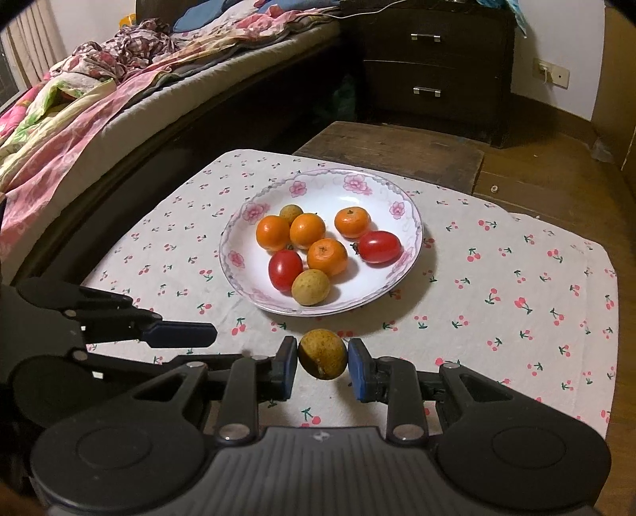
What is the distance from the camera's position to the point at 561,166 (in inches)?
29.38

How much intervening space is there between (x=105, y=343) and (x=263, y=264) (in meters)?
0.205

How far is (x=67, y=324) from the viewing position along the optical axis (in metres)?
0.114

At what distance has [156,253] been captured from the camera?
13.04 inches

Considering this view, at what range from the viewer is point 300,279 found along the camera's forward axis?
0.765 ft

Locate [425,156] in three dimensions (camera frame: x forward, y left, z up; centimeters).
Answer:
(39.4, -15.5, 17.6)

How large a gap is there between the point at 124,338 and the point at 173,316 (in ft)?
0.368

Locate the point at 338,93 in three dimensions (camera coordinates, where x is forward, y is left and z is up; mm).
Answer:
(874, -64, 626)

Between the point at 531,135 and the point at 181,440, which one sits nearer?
the point at 181,440

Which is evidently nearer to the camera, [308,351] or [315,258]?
[308,351]

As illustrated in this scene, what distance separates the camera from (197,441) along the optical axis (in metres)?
0.050

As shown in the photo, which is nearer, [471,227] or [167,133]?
[471,227]

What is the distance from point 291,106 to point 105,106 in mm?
495

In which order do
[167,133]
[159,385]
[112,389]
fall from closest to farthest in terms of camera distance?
[159,385] → [112,389] → [167,133]

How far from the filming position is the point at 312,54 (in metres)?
0.684

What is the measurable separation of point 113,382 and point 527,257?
13.12 inches

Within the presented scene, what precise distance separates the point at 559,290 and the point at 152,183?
57.5cm

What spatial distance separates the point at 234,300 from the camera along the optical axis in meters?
0.273

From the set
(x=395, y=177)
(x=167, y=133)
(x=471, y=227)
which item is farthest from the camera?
(x=167, y=133)

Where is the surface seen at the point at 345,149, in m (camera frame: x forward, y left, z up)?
(0.437, -0.040, 0.199)

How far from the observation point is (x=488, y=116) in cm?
76.8

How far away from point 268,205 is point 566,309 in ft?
1.064

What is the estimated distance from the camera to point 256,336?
245mm
